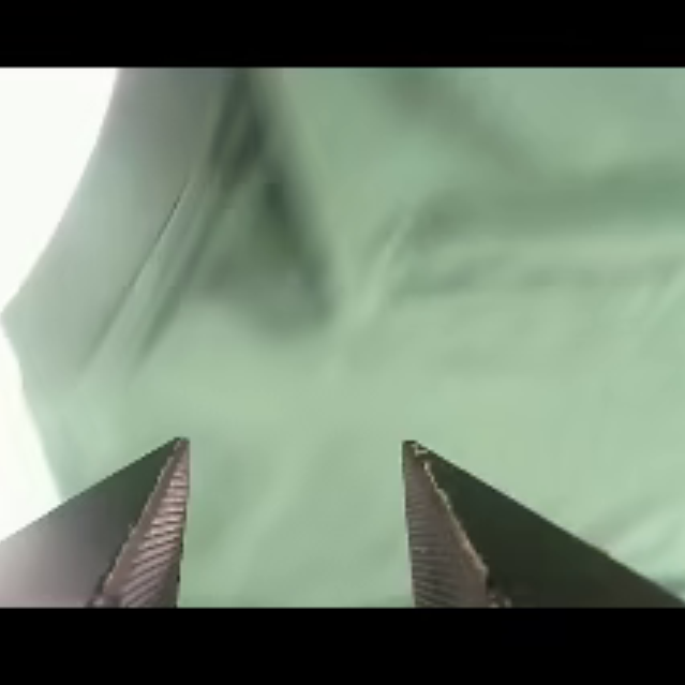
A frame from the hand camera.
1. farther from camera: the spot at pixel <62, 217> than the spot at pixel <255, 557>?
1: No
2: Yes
1: No
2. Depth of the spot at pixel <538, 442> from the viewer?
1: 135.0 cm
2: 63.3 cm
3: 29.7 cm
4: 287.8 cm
3: 29.7 cm
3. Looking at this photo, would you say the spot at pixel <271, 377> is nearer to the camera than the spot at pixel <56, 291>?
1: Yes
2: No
2: No
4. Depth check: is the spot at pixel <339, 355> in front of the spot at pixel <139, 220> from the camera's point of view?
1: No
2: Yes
1: No
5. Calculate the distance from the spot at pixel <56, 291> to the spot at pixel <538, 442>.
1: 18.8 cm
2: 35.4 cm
1: 18.8 cm
